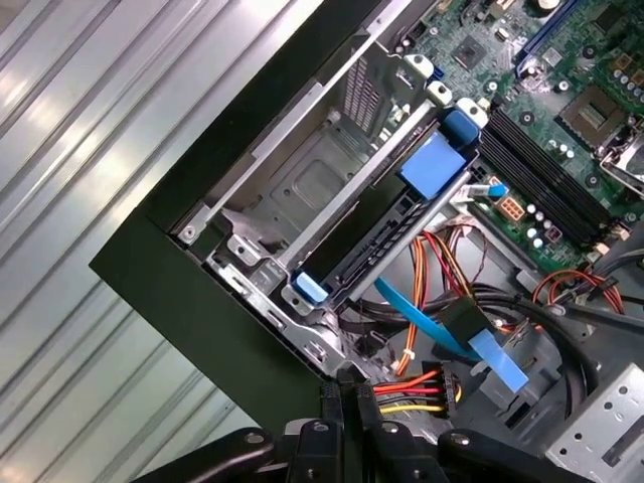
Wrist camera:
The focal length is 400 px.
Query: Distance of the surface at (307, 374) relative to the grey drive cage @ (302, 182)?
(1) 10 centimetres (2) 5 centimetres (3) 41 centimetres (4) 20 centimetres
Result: 4
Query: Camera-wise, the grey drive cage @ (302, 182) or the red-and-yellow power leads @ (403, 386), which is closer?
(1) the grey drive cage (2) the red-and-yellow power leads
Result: 2
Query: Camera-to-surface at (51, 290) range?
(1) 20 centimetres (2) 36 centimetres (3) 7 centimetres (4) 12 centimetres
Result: 2
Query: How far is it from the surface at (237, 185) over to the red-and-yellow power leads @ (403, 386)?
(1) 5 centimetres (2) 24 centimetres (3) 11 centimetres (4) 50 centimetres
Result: 3
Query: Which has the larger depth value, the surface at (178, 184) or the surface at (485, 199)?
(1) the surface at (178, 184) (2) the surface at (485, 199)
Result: 2
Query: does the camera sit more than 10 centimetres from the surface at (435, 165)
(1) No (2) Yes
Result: 2
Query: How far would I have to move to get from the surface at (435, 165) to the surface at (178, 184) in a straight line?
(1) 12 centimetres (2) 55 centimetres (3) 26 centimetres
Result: 1
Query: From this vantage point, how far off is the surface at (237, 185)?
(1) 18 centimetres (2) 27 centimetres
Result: 1
